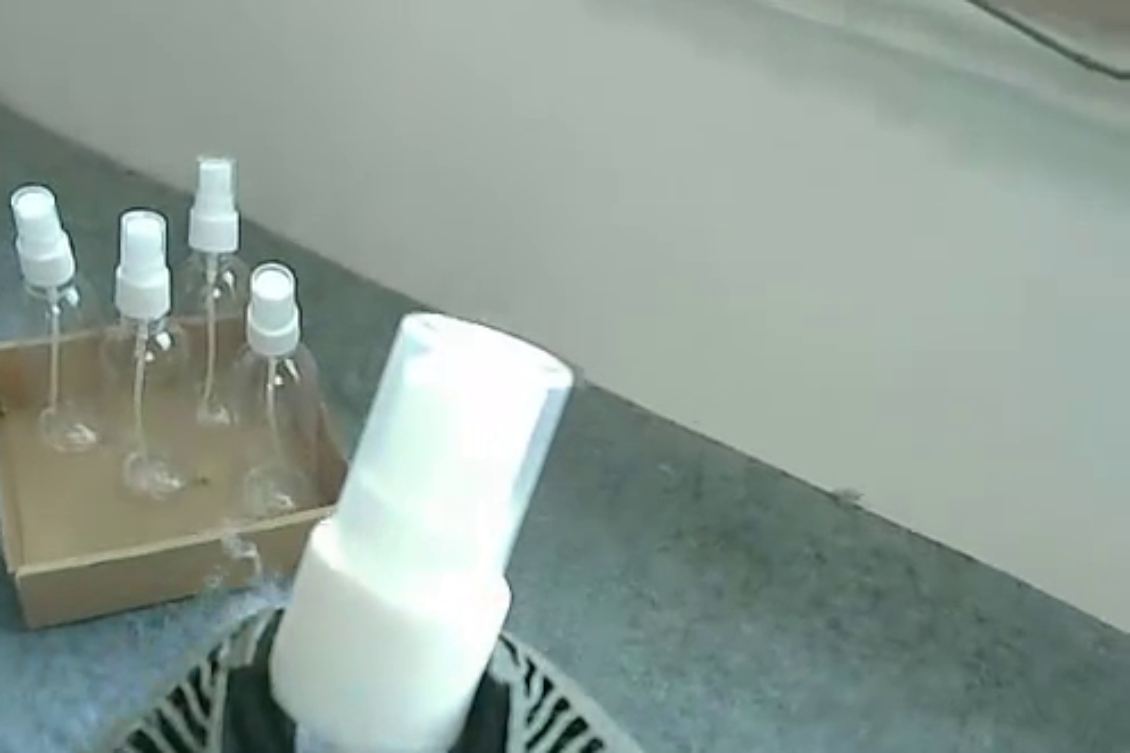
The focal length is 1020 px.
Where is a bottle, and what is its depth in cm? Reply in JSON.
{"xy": [62, 310], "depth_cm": 47.1}
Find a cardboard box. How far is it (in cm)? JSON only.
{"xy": [51, 526], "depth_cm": 49.1}
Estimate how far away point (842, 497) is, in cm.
56.7
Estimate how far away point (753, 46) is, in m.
0.452
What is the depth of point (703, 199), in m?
0.506
